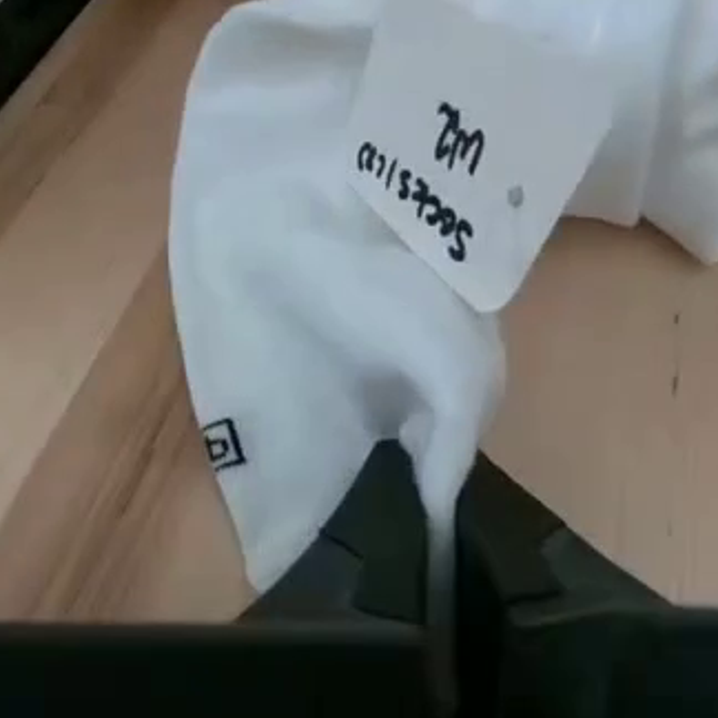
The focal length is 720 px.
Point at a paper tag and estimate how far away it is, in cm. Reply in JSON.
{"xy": [477, 125], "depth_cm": 10.6}
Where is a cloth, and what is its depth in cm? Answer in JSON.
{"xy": [344, 357], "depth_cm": 10.9}
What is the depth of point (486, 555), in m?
0.069
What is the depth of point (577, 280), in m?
0.129
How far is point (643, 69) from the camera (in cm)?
11.2
